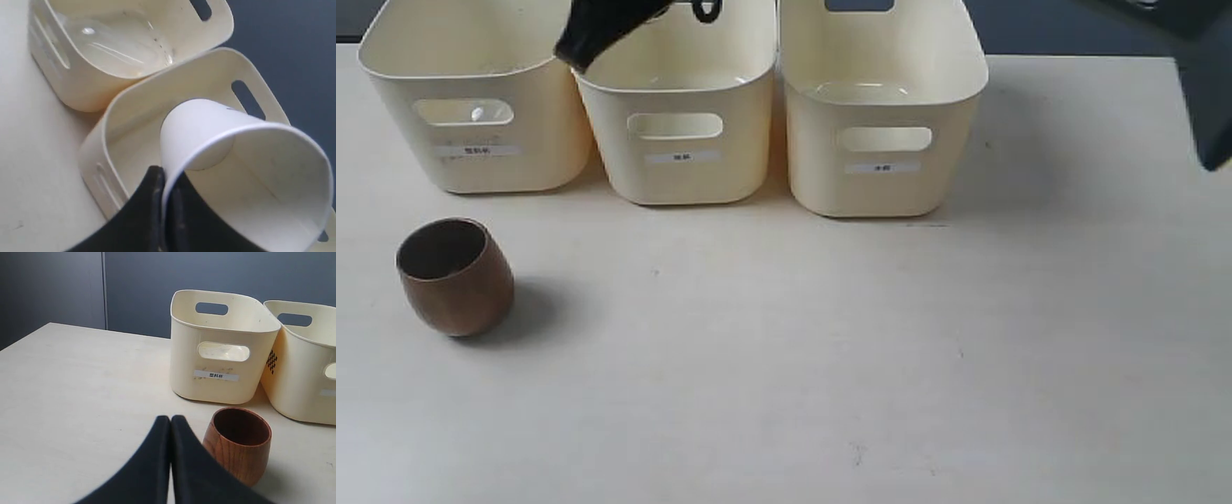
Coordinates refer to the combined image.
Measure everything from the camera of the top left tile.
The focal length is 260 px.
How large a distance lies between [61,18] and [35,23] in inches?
4.07

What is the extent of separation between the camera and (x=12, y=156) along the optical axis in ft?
0.99

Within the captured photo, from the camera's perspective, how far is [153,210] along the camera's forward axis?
0.08 meters

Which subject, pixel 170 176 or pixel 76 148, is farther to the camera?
pixel 76 148

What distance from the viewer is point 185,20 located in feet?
1.41

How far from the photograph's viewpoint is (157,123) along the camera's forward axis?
412 mm

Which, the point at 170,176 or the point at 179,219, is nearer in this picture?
the point at 179,219

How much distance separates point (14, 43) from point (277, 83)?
58.6 cm

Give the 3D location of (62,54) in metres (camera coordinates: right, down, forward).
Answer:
(-0.114, -0.066, 0.283)

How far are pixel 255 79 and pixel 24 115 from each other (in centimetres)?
31.1

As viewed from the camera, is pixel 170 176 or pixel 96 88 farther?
pixel 96 88

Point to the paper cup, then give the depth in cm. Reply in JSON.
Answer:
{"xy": [247, 174], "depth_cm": 16.9}

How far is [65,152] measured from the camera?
33.2cm

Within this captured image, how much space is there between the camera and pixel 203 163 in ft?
0.61

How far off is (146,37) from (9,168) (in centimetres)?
29.4

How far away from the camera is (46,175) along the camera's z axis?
1.028 feet

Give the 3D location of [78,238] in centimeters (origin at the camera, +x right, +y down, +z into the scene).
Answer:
(-10.5, 14.6, 31.0)

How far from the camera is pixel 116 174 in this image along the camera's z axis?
8.31 inches
